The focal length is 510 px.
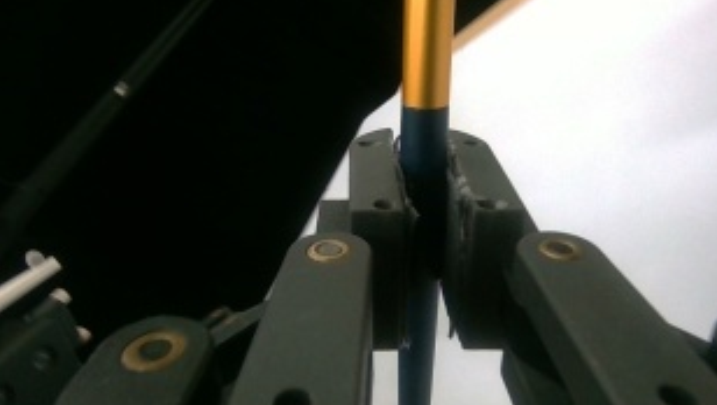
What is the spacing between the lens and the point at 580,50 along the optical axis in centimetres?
32.0

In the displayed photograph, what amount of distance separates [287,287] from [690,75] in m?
0.24

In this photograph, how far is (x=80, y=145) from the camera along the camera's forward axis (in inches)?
40.67

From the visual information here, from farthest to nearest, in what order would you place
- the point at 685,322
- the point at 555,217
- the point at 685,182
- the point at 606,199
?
the point at 555,217 > the point at 606,199 > the point at 685,182 > the point at 685,322

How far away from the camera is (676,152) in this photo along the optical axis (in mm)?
207

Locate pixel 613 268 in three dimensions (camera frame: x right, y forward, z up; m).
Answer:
(0.035, 0.069, -0.009)

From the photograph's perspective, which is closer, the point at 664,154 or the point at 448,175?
the point at 448,175

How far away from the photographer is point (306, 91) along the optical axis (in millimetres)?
1386

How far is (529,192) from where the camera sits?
0.28 metres

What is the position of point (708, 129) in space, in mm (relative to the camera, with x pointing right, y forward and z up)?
(143, 199, 30)

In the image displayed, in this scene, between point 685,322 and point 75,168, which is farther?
point 75,168

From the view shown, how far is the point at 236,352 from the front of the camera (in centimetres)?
7.0

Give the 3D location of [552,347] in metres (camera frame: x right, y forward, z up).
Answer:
(0.024, 0.062, -0.018)

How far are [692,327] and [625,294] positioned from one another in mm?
125

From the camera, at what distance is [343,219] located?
0.09 meters

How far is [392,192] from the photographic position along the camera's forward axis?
0.288ft

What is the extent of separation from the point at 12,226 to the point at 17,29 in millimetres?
401

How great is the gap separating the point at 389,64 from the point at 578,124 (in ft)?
4.34

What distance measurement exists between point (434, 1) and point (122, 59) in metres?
1.20

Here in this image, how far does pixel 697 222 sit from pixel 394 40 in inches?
55.64

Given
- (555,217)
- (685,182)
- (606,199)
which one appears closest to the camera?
(685,182)

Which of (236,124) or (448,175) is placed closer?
(448,175)

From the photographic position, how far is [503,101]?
1.205ft
